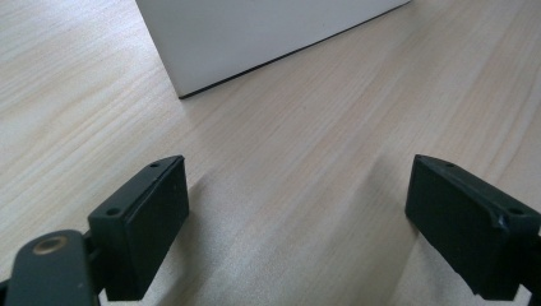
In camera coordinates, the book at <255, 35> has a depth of 0.124 m.
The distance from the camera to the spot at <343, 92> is 0.129 m.
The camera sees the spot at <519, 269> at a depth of 0.058 m.
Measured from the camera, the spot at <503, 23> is 0.154 m away.
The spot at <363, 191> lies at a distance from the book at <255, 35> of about 0.082 m.
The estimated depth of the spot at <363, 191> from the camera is 0.106 m.
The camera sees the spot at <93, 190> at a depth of 0.106 m.
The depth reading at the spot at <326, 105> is 0.126 m.
